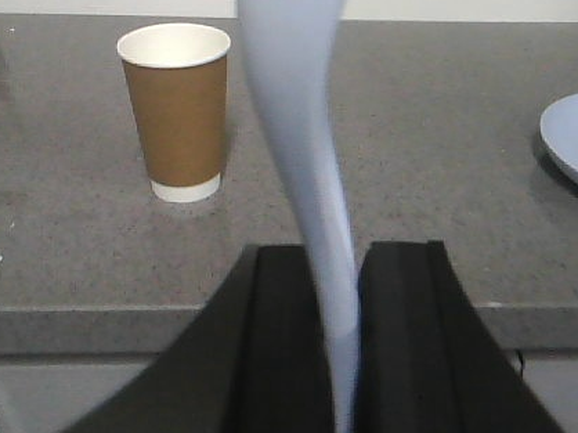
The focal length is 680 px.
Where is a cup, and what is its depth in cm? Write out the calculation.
Pixel: (174, 140)
Edge pixels: (173, 24), (173, 201)
Apparent size = 201 − 24 = 177 px
True size ≈ 14.7 cm
Distance from the camera = focal length × true size / apparent size = 680 × 14.7 / 177 = 56.5 cm
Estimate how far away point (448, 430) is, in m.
0.08
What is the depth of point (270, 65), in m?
0.09
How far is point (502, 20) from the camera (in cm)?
101.1
